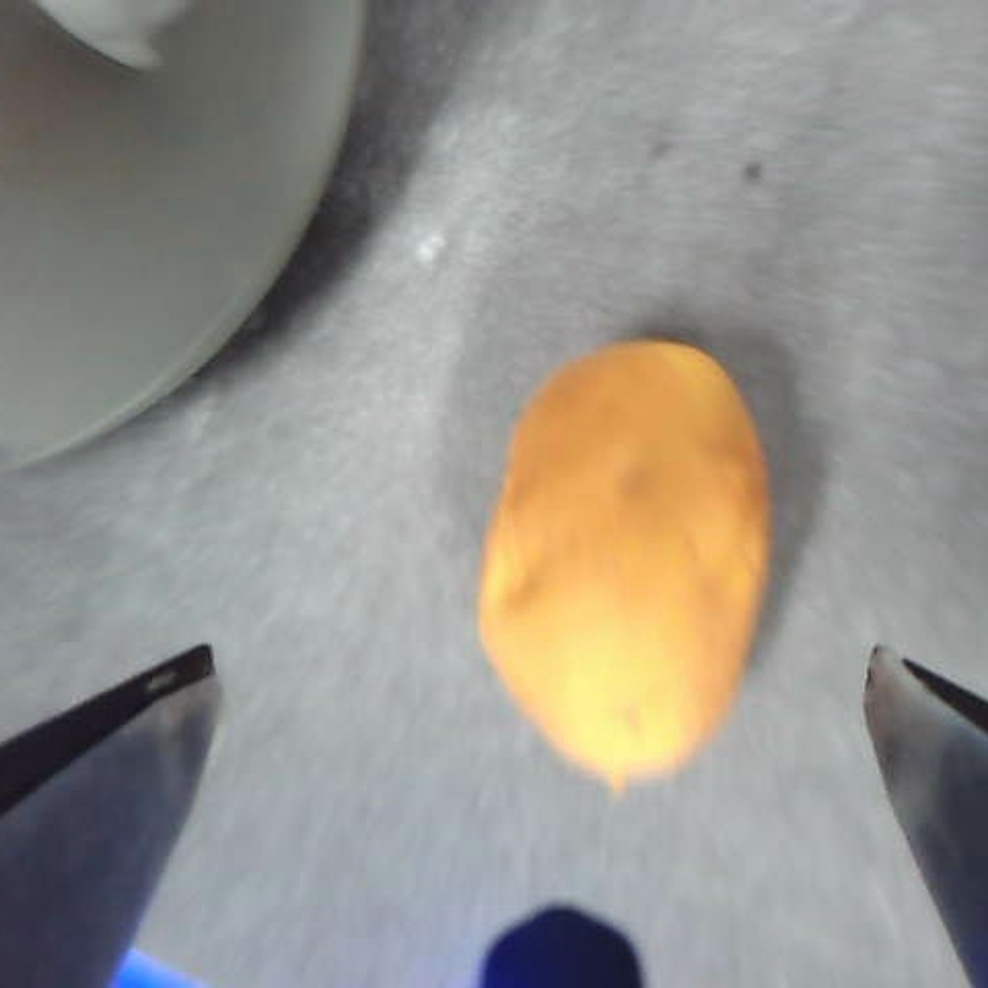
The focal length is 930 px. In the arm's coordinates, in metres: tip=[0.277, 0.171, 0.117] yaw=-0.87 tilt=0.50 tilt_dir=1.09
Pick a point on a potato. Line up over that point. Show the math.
Potato: at (626, 556)
Where the gripper would land: (595, 645)
Gap right in the picture ≈ 0.006 m
Gap up in the picture ≈ 0.017 m
Picture right, in the arm's axes = (cos(yaw), sin(yaw)) = (cos(-0.87), sin(-0.87)) = (0.645, -0.764)
Picture up, in the arm's axes = (-sin(yaw), cos(yaw)) = (0.764, 0.645)
Move = gap right * picture right + gap up * picture up = 0.006 * (0.645, -0.764) + 0.017 * (0.764, 0.645) = (0.017, 0.006) m
Target = tip + move = (0.277, 0.171) + (0.017, 0.006) = (0.294, 0.177) m
Distance to move = sqrt(0.017^2 + 0.006^2) = 0.018 m
Already lined up (within 0.02 m)? 0.018 < 0.02, so yes
